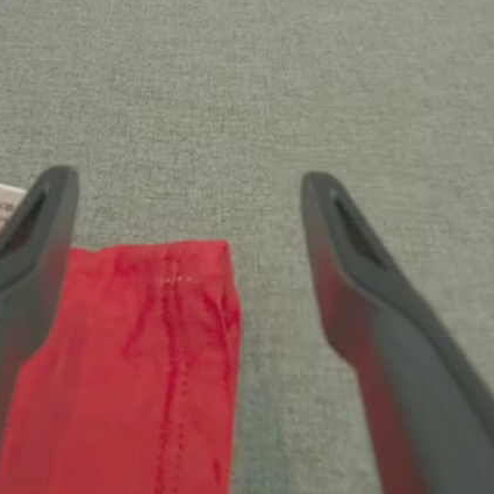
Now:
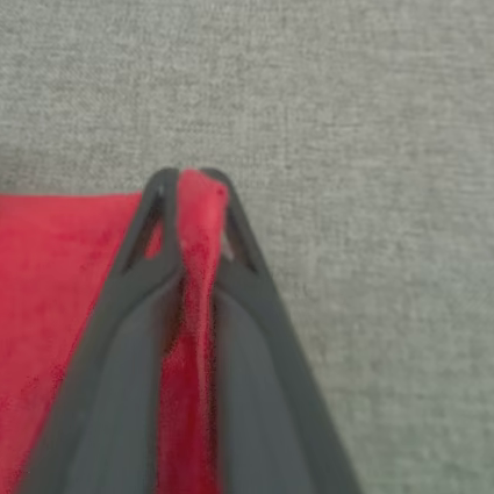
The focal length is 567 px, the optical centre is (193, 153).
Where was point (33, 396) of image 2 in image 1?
[63, 357]
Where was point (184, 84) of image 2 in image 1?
[156, 169]
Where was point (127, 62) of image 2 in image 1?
[118, 154]
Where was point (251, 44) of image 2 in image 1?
[201, 143]
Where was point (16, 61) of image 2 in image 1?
[44, 153]
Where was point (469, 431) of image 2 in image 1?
[331, 380]
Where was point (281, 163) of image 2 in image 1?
[219, 219]
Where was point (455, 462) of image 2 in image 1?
[322, 398]
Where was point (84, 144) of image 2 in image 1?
[90, 208]
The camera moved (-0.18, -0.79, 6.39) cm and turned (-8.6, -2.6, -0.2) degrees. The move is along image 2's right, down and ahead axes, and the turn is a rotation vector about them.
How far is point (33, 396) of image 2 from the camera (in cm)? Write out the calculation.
Same point in image 1: (63, 357)
Lens distortion: small
Corrected for the turn = (63, 357) rotated by (8.6, 2.6, 0.2) degrees = (94, 263)
Parallax in y = 263 - 396 = -133 px
Pixels from centre = 263 - 153 = 110 px
Depth = (focal length × move down - pixels from centre × move ahead) / parallax = (567 × (-0.79) - 110 × 6.39) / (-133) = (-447.93 - 702.9) / (-133) = -1150.83 / (-133) = 8.7 cm
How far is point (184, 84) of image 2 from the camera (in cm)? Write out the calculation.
Same point in image 1: (156, 169)
Lens distortion: small
Corrected for the turn = (156, 169) rotated by (8.6, 2.6, 0.2) degrees = (182, 83)
Parallax in x = 182 - 184 = -2 px, too small to triangulate
Estimated depth ≈ 12.4 cm
